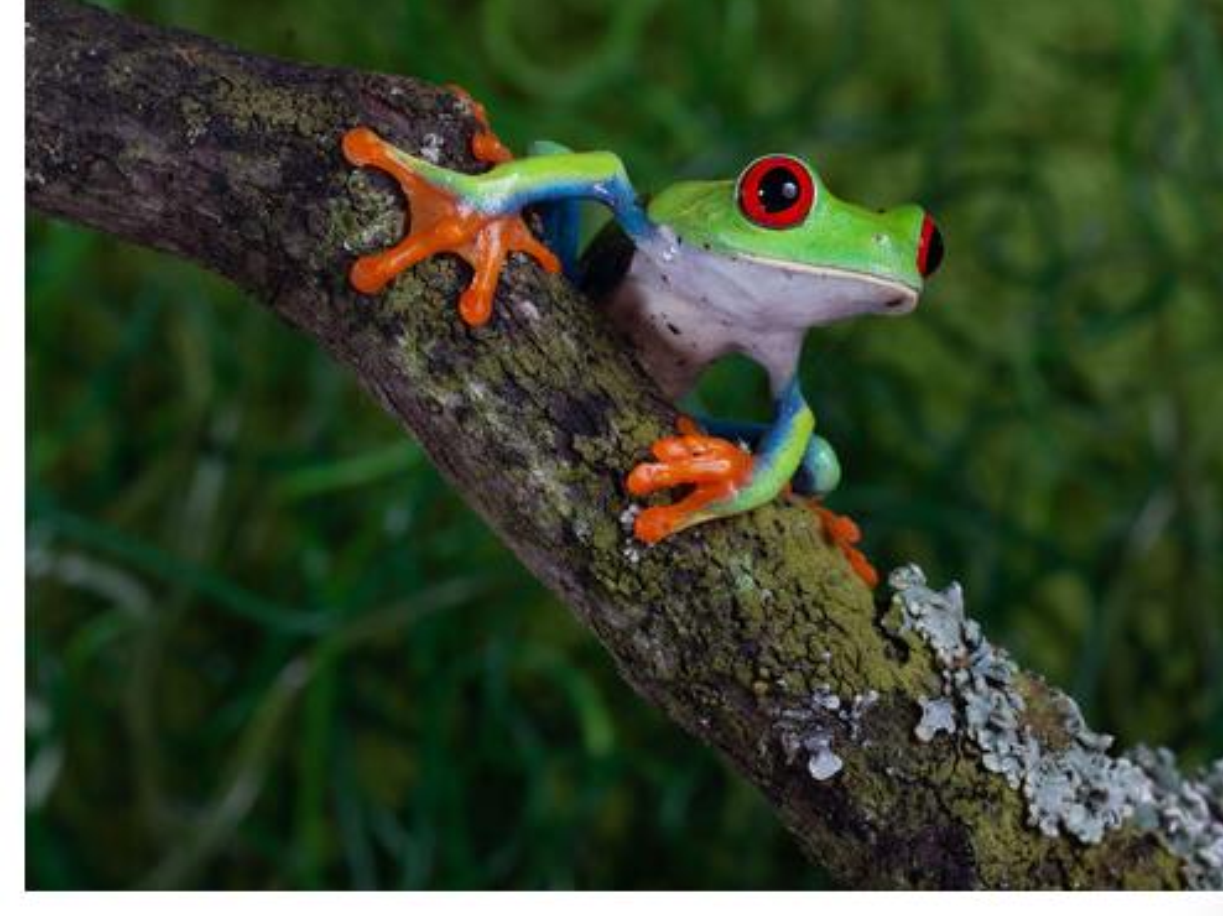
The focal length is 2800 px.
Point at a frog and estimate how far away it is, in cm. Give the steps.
Pixel: (679, 295)
Edges: (347, 132), (877, 573)
Size in pixels = √((877 - 347)² + (573 - 132)²) = 689 px
Physical size ≈ 6.9 cm
Distance from the camera = focal length · physical size / size in pixels = 2800 · 6.9 / 689 = 28.0 cm
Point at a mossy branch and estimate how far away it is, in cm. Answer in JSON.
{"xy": [570, 461], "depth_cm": 26.8}
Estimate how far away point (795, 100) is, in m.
0.41
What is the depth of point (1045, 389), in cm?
41.7
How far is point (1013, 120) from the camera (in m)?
0.42
